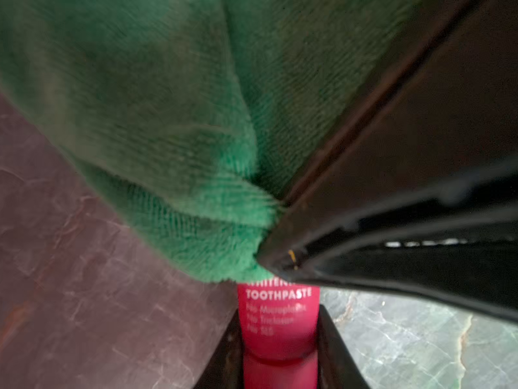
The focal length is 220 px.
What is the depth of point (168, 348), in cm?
9.8
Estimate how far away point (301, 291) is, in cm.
7.2
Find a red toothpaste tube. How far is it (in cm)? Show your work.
Location: (276, 303)
Edge pixels: (242, 333), (317, 333)
Size in pixels = 317 - 242 = 75 px
Actual size: about 2.6 cm
Distance = focal length * actual size / size in pixels = 220 * 2.6 / 75 = 7.6 cm
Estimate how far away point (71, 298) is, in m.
0.092
